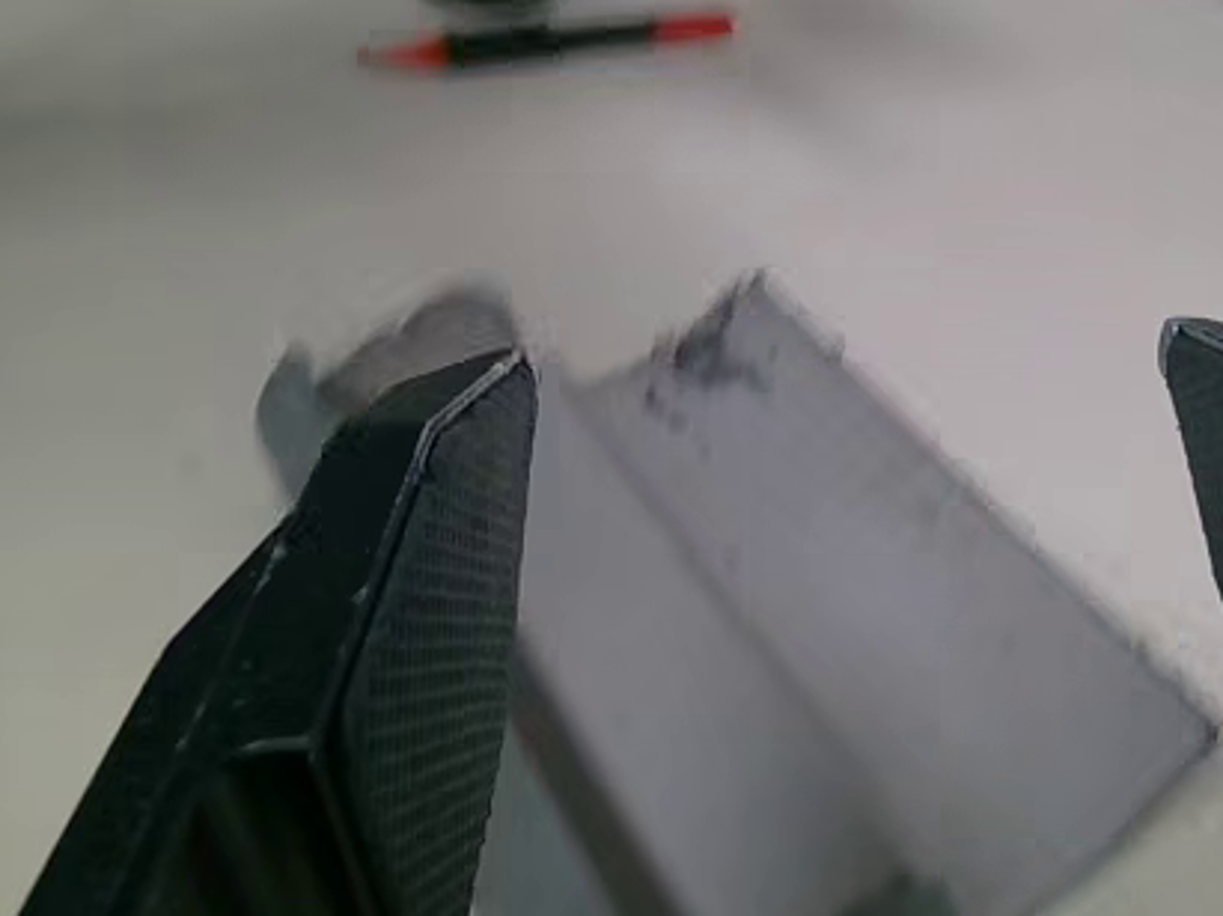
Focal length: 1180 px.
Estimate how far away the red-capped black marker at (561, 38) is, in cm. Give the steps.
Actual size ≈ 13.9 cm
Opposite edges: (361, 61), (737, 19)
Size in the image = sqrt((737 - 361)^2 + (61 - 19)^2) = 378 px
Depth = focal length * actual size / size in the image = 1180 * 13.9 / 378 = 43.4 cm
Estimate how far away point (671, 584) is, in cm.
22.8
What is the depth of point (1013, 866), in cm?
19.9
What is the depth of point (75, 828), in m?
0.056
